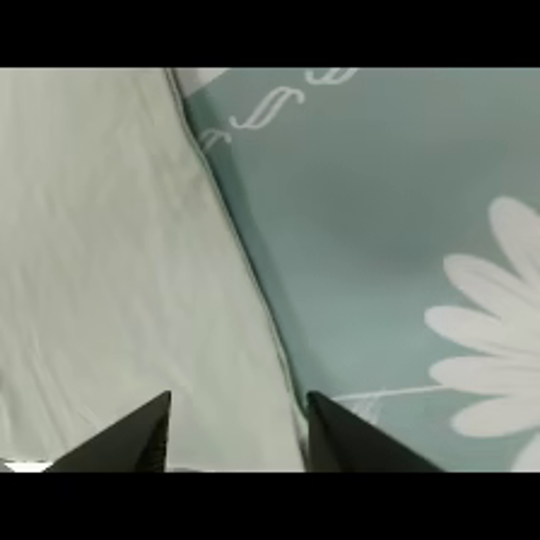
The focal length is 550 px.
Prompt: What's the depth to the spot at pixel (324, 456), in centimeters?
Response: Its depth is about 17.4 cm.

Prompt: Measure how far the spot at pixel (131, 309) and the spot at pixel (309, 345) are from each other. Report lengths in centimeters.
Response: I get 10.8 cm.

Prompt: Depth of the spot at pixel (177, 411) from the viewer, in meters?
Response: The depth is 0.311 m.

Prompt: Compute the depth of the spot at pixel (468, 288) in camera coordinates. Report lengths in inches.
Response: Approximately 7.6 in.

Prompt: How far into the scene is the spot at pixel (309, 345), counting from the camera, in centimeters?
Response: The camera is 24.5 cm from the spot at pixel (309, 345).

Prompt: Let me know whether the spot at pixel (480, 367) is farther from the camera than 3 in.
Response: Yes

